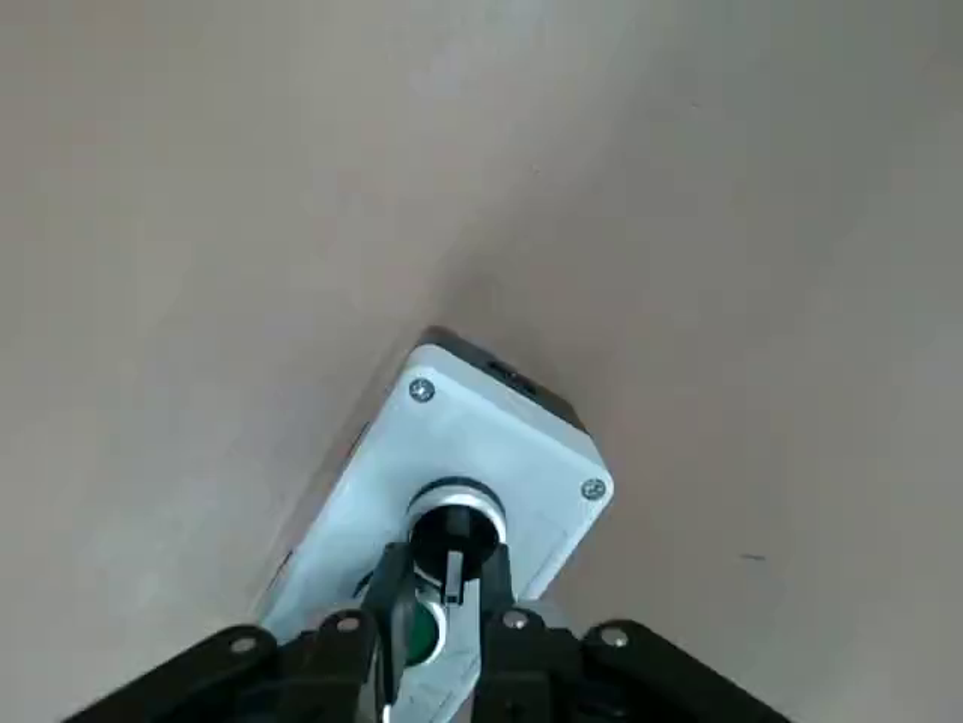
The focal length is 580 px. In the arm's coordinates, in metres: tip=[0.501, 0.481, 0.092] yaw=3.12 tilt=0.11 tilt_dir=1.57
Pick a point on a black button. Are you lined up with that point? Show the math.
Black button: pixel (447, 514)
Going straight down, the gripper lands at: (451, 568)
Offset right in the picture ≈ -0.001 m
Offset up in the picture ≈ 0.014 m
Picture right, in the arm's axes = (cos(yaw), sin(yaw)) = (cos(3.12), sin(3.12)) = (-1.000, 0.022)
Picture up, in the arm's axes = (-sin(yaw), cos(yaw)) = (-0.022, -1.000)
Move = offset right × picture right + offset up × picture up = -0.001 × (-1.000, 0.022) + 0.014 × (-0.022, -1.000) = (0.001, -0.014) m
Target = tip + move = (0.501, 0.481) + (0.001, -0.014) = (0.502, 0.467) m
Distance to move = √(0.001² + (-0.014)²) = 0.014 m
Lined up (within 0.02 m)? 0.014 < 0.02, so yes
